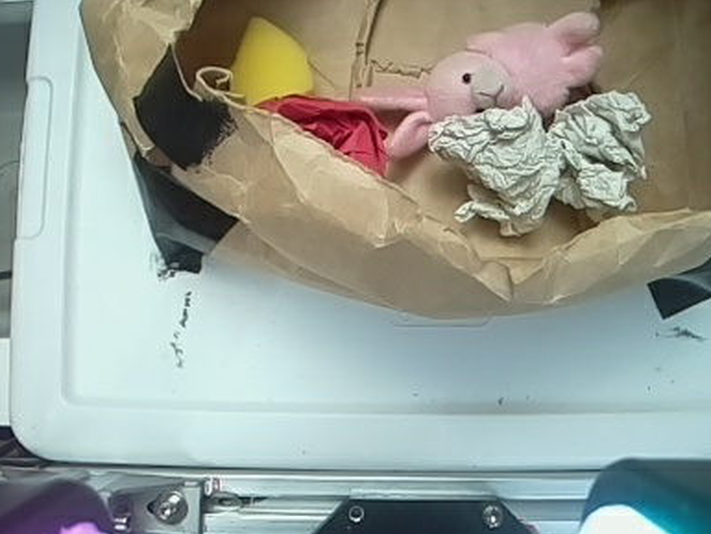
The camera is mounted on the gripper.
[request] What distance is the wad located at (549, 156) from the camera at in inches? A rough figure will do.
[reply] 10
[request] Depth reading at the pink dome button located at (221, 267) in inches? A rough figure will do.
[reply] not in this picture
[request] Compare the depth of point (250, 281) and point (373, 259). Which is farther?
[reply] point (250, 281)
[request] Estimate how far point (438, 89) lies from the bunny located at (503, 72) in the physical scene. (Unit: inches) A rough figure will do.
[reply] 1
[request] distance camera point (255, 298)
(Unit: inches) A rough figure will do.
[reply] 12
